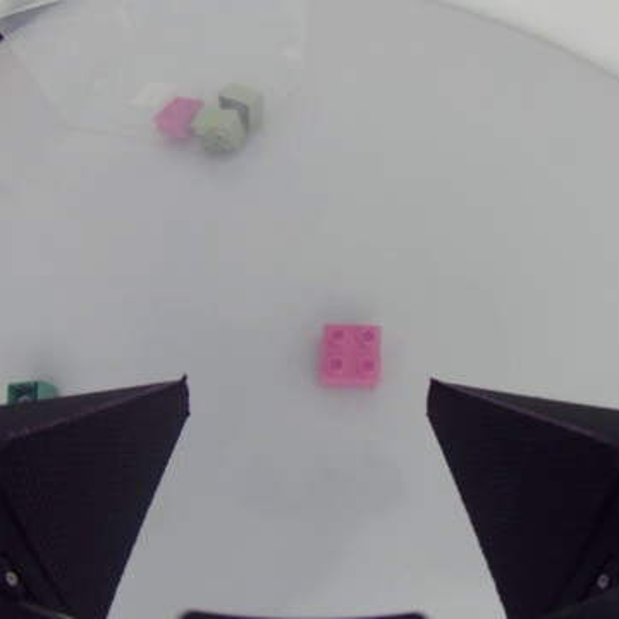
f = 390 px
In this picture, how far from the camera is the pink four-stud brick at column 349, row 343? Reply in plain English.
The z-distance from the camera to the pink four-stud brick at column 349, row 343 is 20.5cm.

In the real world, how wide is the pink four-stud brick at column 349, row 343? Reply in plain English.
The estimated width of the pink four-stud brick at column 349, row 343 is 3.0cm.

